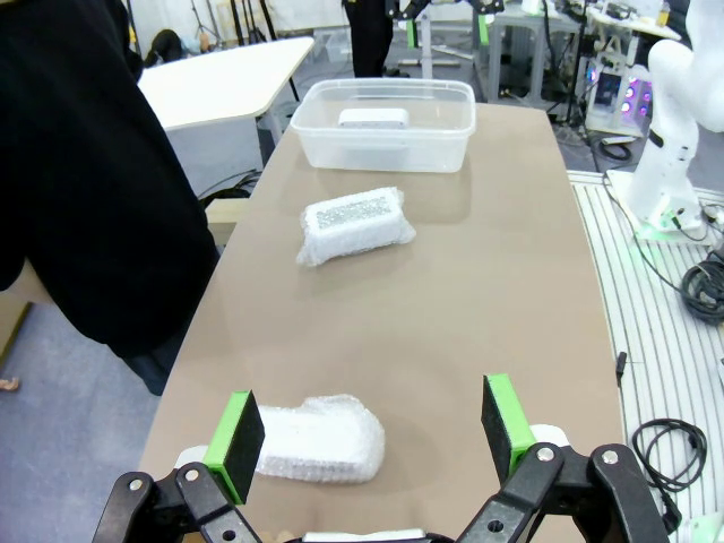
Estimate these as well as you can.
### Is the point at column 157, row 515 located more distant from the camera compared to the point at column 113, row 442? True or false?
false

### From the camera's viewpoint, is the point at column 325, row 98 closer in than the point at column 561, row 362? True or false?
false

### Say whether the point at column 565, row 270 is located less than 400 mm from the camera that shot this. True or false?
false

